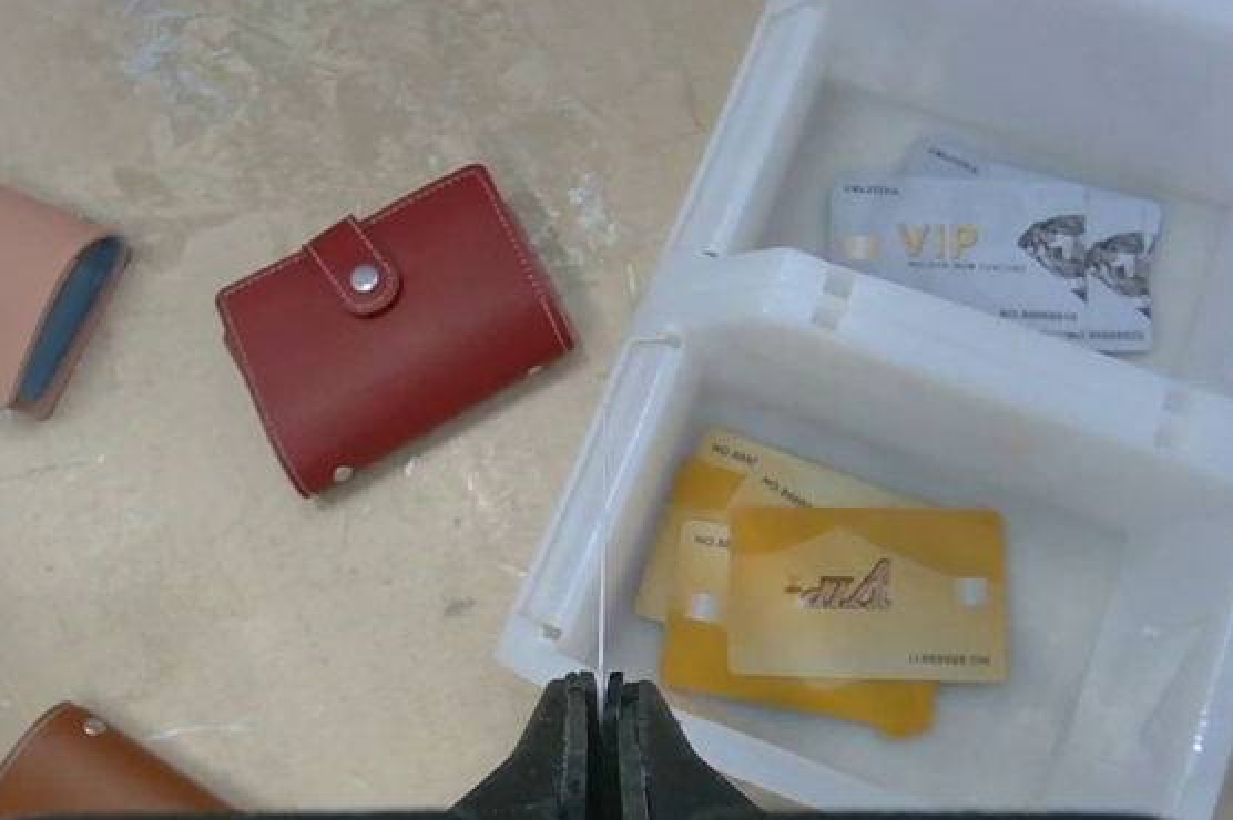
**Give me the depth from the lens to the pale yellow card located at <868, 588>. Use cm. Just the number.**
30.4

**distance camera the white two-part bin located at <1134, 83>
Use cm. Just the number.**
28.7

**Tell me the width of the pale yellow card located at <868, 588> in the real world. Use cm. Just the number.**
5.4

